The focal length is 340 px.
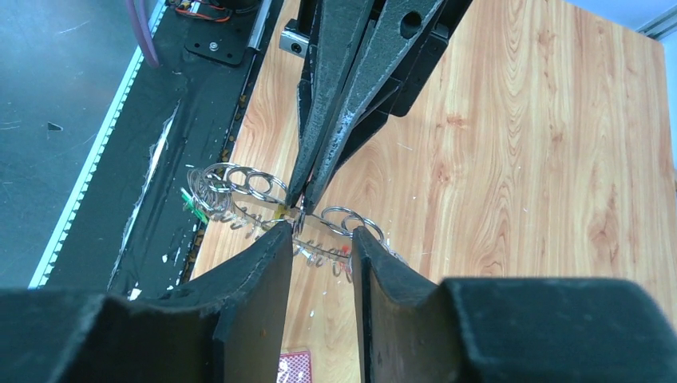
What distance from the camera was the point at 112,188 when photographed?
36.1 cm

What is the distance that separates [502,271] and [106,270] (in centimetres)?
47.0

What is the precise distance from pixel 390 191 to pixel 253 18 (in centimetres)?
29.0

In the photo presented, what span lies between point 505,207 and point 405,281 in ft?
1.505

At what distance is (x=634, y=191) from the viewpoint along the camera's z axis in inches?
21.75

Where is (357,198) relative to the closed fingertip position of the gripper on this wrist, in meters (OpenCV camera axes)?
(0.034, -0.007, 0.281)

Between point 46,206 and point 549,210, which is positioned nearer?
point 46,206

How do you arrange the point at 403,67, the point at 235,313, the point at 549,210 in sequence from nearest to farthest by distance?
the point at 235,313
the point at 403,67
the point at 549,210

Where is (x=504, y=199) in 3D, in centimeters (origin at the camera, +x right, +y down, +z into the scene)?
(24.1, 1.4, 48.6)

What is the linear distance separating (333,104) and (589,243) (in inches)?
21.42

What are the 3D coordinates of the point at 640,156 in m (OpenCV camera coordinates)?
(0.518, -0.055, 0.575)

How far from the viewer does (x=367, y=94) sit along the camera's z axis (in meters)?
0.129

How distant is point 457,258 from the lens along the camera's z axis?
0.445 metres

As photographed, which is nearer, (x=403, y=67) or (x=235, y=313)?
(x=235, y=313)

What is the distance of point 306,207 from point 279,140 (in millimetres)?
300

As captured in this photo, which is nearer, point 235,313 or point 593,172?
point 235,313

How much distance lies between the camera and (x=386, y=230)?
0.427 m

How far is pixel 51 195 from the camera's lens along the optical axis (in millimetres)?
347

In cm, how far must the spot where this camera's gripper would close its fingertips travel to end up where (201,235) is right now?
27.0

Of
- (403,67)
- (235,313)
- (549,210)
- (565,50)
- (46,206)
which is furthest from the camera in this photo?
(565,50)

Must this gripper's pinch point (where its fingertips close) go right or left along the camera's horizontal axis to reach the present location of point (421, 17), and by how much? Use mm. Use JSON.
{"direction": "right", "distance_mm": 37}

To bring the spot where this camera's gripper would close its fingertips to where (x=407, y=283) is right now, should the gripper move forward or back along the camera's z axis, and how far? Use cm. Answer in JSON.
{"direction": "back", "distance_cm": 6.8}

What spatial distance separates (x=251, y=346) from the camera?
8.9 cm

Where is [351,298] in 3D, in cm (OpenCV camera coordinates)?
(1.9, 12.6, 39.9)

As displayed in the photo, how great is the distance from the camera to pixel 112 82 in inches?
15.28

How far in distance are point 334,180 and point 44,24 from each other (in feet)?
1.234

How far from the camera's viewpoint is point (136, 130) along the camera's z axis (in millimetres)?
382
